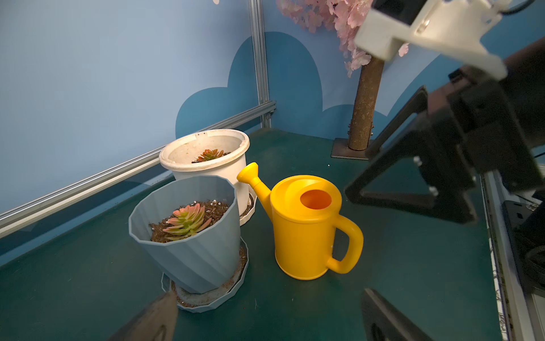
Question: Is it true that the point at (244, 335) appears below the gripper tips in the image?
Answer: yes

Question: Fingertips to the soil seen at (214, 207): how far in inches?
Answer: 9

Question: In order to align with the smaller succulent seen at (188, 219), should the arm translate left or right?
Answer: left

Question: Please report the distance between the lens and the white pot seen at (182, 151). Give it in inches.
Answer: 16

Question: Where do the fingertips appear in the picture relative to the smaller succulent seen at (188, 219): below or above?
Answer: below

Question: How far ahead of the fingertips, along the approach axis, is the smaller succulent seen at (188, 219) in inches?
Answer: 6

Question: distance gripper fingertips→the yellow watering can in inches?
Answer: 6

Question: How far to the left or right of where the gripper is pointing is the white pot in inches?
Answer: left 7

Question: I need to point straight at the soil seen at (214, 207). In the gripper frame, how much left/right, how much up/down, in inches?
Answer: left 3, then down 3

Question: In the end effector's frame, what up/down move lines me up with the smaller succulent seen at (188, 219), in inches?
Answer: down 3

